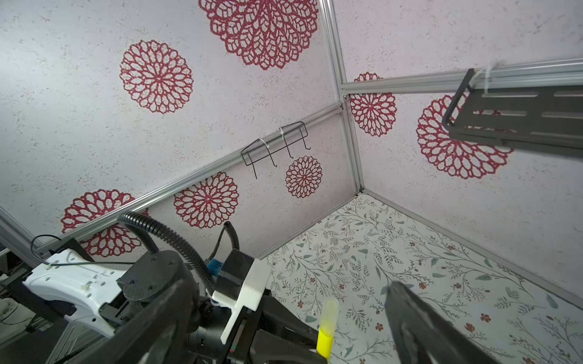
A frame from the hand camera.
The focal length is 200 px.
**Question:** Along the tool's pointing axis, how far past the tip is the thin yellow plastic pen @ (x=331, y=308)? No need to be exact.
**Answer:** About 6 centimeters along the axis.

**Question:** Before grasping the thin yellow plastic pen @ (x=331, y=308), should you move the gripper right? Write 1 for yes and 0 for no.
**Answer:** 1

